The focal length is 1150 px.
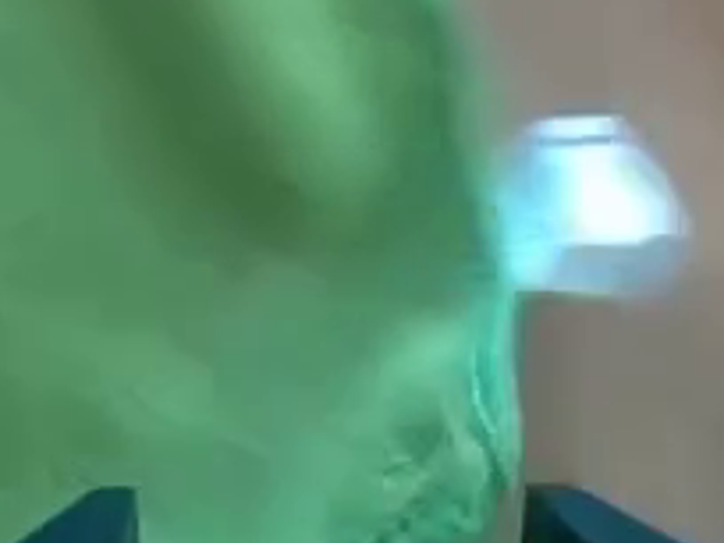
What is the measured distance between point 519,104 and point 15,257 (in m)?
0.076

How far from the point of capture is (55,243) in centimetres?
16.5

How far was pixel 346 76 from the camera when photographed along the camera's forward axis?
170 millimetres

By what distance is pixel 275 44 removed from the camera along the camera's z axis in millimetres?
170

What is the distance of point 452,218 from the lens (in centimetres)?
16.6

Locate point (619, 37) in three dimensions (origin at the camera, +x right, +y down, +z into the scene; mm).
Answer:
(36, -33, 171)

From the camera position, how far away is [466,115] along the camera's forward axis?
16.9cm

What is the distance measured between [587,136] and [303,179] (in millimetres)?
40

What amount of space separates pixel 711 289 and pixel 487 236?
3.1 centimetres

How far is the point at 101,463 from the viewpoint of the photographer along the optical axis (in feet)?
0.522

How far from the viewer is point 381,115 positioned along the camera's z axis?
16.9 cm

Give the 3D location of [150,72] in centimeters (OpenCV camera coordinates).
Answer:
(-3.1, -2.9, 16.9)

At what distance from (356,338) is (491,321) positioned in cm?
1.9

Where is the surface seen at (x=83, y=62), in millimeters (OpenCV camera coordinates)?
(-42, -31, 169)

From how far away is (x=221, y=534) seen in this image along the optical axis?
15.8 cm

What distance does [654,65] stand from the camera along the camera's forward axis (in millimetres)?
171

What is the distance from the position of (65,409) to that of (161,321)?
0.061ft
